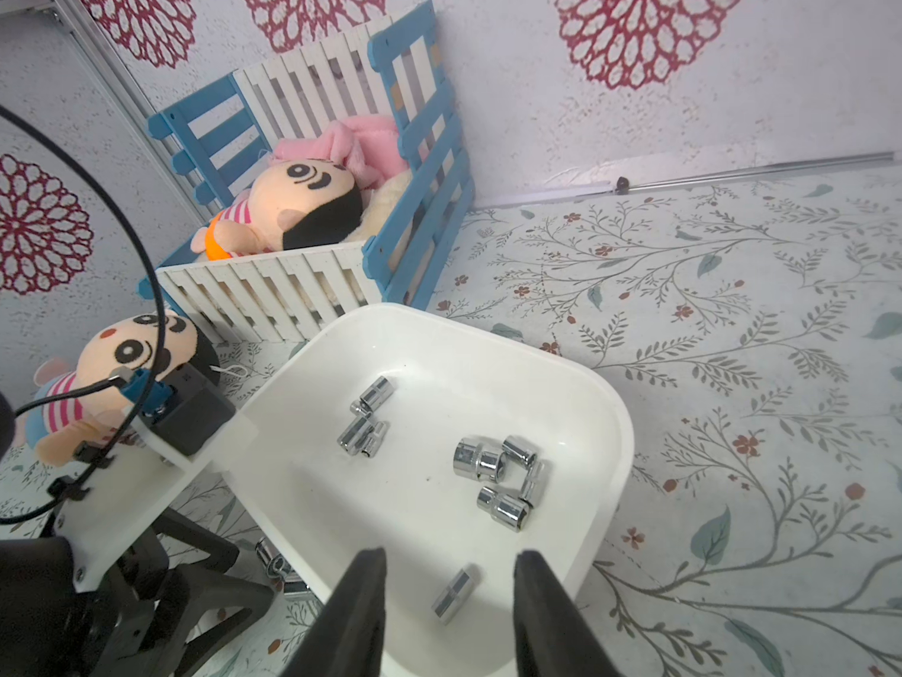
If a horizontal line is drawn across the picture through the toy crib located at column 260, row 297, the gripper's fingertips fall below it.
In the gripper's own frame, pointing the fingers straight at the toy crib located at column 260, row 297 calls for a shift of 196 mm to the left and 52 mm down.
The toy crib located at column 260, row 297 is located 385 mm from the end effector's fingertips.
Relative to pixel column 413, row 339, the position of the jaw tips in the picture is lower.
